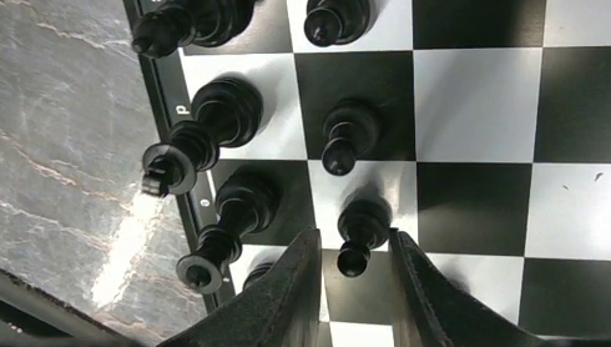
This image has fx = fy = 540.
Question: Please tell me the depth of the spot at (139, 175) as seen from the camera.
Answer: around 20.0 cm

Question: How far back from the lens is the spot at (551, 146)?
Answer: around 13.7 cm

Question: the depth at the spot at (100, 232)?
Answer: around 21.9 cm

Question: whats closer to the camera the spot at (94, 30) or the spot at (523, 164)
Answer: the spot at (523, 164)

Question: Next, the distance between the spot at (314, 76) and the spot at (139, 175).
Answer: around 8.7 cm

Question: For this image, determine the depth of the spot at (314, 76).
Answer: around 14.6 cm

